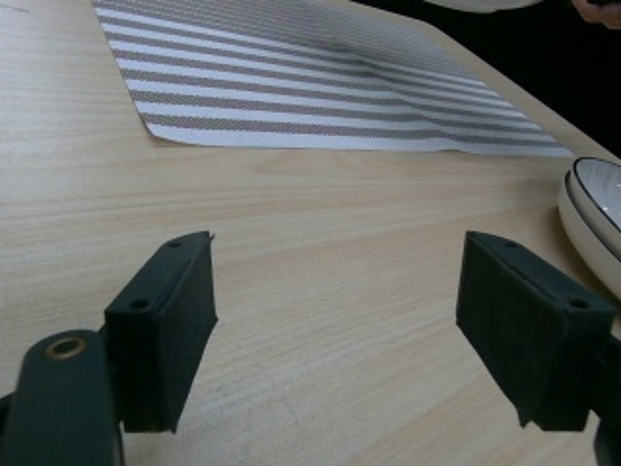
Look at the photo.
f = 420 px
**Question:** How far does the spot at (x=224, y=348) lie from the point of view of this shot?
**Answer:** Estimated at 13.7 cm.

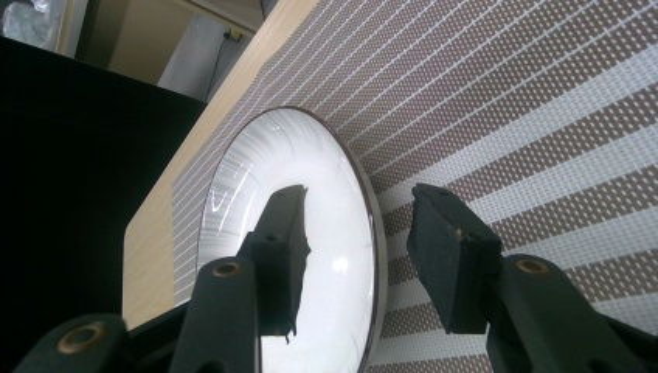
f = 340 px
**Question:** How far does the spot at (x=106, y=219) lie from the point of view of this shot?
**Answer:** Estimated at 122.8 cm.

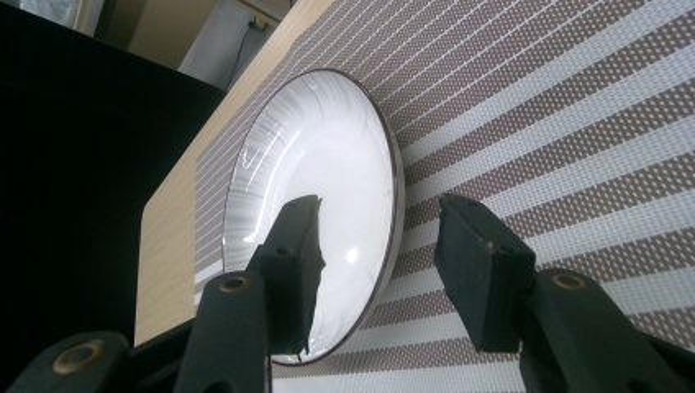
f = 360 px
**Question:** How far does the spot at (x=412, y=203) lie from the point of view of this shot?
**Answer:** Estimated at 19.5 cm.

